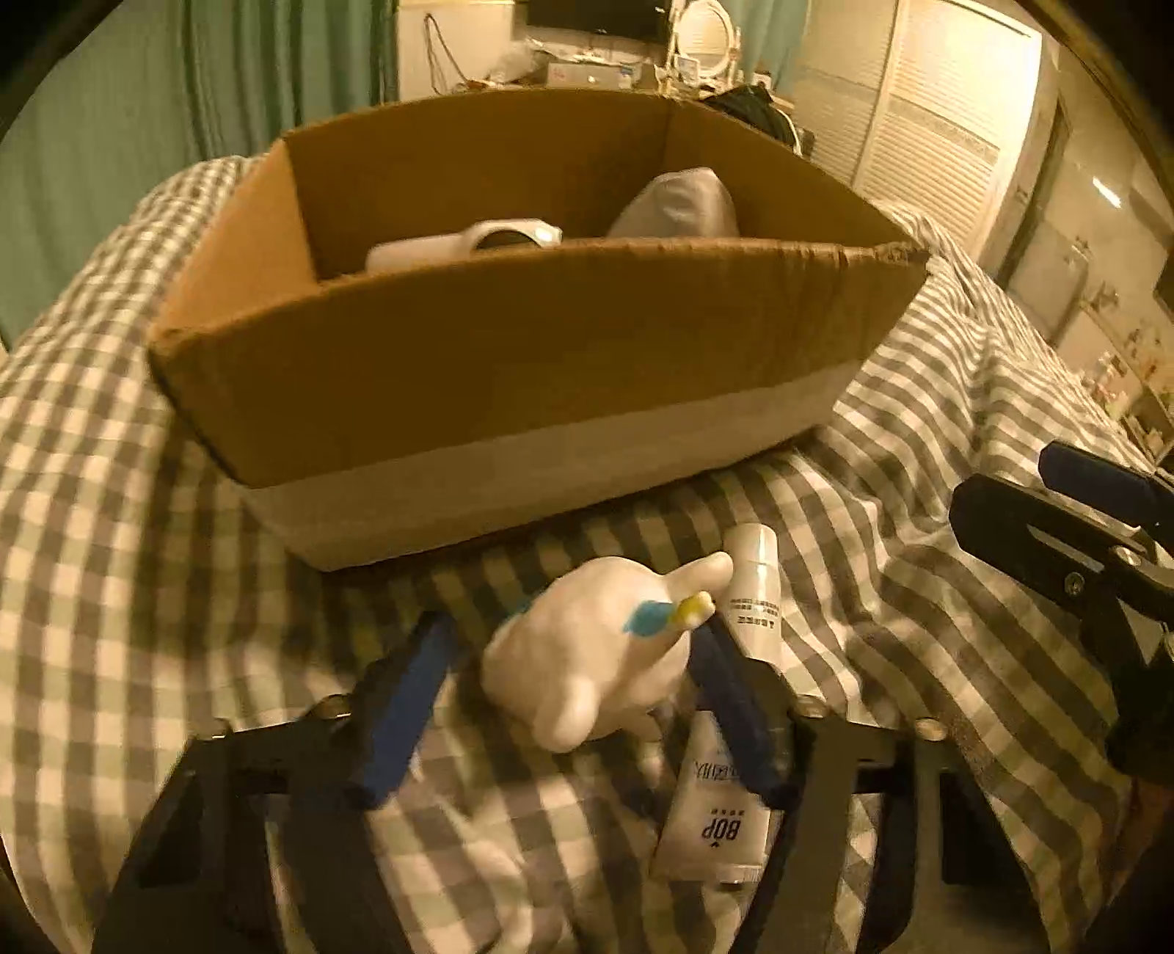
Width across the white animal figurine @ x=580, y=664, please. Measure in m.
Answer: 0.038 m
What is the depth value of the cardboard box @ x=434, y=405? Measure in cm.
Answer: 8.2 cm
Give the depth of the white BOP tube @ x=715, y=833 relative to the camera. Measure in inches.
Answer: 3.9 in
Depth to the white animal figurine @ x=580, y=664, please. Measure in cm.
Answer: 8.7 cm
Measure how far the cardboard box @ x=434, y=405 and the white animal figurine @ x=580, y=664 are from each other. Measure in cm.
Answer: 5.8 cm
